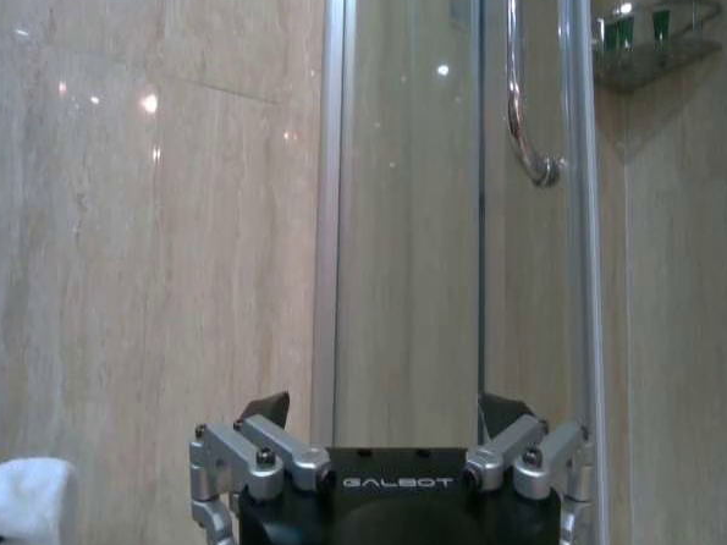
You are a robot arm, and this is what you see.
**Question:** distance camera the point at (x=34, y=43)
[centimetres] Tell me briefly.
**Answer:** 56.3 centimeters.

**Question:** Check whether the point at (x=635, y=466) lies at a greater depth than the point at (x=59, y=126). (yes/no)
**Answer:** Yes.

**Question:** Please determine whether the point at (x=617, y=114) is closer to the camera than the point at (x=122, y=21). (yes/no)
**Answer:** No.

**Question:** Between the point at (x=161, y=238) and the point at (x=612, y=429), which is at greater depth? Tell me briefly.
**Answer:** Probably the point at (x=612, y=429).

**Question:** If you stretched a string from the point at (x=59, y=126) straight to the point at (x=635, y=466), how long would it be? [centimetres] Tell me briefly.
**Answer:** 137.6 centimeters or so.

